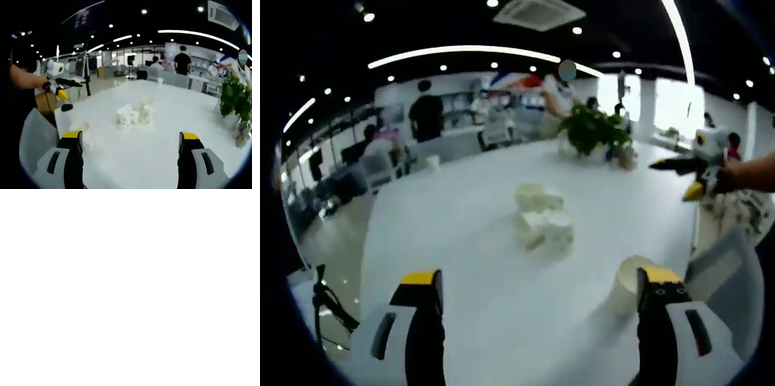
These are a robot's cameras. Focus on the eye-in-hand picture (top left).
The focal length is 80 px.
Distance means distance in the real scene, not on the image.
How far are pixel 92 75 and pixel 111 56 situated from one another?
7.571 ft

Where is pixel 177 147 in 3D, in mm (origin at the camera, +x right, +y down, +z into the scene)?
(188, 203, 238)

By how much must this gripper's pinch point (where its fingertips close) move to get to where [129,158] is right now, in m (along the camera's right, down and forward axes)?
(-0.010, 0.154, 0.091)

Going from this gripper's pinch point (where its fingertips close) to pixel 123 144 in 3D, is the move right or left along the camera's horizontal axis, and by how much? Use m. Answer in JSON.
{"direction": "left", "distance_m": 0.032}

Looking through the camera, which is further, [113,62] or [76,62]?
[113,62]

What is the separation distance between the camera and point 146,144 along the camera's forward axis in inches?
10.90

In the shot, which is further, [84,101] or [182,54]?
[182,54]

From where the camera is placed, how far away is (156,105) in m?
0.559

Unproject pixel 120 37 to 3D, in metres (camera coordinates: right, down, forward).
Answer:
(-0.510, -3.524, 4.226)

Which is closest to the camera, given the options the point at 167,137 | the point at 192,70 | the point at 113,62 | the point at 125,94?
the point at 167,137

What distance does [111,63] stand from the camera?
6.284m

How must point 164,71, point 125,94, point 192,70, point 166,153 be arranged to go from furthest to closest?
point 192,70 → point 164,71 → point 125,94 → point 166,153

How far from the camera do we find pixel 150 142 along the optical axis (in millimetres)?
284

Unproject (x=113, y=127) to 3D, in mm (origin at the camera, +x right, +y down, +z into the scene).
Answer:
(-76, 152, 365)

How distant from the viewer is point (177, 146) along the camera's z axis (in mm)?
243

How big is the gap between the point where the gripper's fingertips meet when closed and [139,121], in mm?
296

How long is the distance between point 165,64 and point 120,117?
333.6 cm

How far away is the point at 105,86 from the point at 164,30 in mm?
4146

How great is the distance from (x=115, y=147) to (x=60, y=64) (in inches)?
17.10

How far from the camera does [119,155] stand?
0.228m

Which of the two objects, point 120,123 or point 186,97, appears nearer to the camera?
point 120,123

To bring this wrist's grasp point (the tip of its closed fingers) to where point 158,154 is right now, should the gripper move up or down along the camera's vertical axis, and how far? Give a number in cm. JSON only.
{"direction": "down", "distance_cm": 15.2}

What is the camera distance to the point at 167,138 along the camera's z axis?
11.56 inches

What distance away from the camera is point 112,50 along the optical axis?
6223 millimetres

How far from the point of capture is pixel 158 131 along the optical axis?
1.113 ft

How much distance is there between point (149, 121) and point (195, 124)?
0.274 metres

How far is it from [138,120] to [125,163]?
0.760 feet
